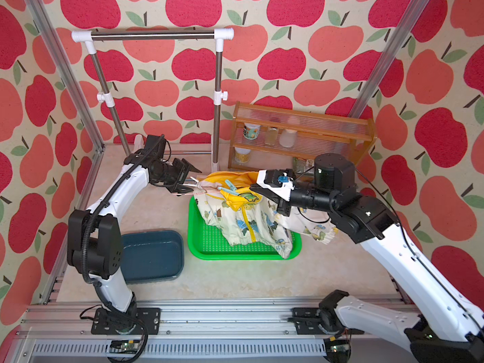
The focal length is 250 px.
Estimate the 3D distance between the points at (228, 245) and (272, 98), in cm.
63.7
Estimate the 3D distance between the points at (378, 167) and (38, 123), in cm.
124.1
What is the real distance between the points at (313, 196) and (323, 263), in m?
0.467
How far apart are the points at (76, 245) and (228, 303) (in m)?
0.550
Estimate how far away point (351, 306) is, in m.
0.613
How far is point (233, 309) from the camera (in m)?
0.784
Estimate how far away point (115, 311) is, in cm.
62.7
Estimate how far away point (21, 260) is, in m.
0.751
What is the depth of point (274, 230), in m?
0.713
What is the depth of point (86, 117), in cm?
111.2
